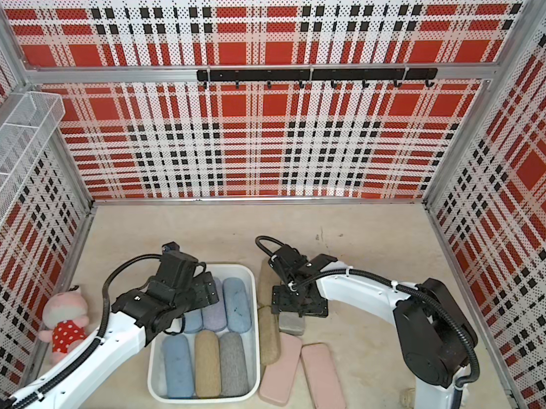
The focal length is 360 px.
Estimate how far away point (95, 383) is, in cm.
48.4
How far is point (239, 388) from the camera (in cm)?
81.2
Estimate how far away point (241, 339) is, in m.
0.900
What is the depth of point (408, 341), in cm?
51.5
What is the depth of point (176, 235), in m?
1.151
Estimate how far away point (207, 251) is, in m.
1.101
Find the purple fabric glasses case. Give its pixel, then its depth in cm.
(214, 318), 92.2 cm
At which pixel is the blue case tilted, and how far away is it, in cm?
(192, 321), 91.8 cm
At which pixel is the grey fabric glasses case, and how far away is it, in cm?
(234, 382), 81.8 cm
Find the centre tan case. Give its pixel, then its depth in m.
(207, 364), 0.844 m
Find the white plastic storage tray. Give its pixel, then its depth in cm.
(251, 273), 96.6 cm
